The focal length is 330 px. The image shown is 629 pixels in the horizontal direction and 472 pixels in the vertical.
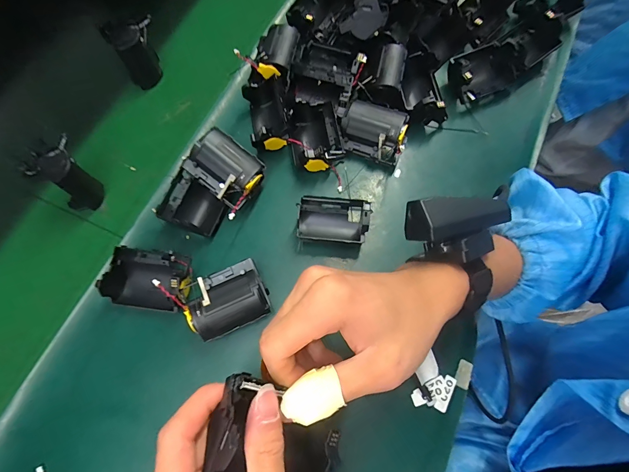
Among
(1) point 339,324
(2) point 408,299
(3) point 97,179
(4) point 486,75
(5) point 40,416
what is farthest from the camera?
(4) point 486,75

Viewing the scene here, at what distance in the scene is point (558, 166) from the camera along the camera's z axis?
0.73 metres

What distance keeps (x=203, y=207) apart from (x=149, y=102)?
183 mm

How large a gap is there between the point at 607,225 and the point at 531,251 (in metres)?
0.07

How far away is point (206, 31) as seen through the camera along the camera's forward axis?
1.485 feet

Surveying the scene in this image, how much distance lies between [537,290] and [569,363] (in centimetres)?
9.2

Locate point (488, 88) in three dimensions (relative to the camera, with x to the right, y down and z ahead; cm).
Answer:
(20.7, -17.5, 39.4)

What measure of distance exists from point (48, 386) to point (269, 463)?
0.24 m

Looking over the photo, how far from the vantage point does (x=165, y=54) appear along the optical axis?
1.461 feet

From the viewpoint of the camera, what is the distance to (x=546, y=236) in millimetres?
254

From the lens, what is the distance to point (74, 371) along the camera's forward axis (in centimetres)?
29.5

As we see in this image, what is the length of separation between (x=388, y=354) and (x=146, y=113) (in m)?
0.40

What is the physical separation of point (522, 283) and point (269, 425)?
0.22 meters

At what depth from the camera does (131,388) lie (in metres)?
0.30

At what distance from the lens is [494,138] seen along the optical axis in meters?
0.38

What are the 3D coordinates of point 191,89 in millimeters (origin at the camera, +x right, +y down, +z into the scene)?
(-156, -186, 420)

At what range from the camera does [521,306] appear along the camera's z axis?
0.887 ft

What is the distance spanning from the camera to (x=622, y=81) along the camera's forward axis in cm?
49.7

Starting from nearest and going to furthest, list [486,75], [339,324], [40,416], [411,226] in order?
[339,324] → [411,226] → [40,416] → [486,75]

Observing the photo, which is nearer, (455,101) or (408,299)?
(408,299)

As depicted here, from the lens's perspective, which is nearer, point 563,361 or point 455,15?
point 563,361

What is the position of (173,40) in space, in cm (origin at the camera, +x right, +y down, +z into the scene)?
(-19.3, -26.7, 45.2)
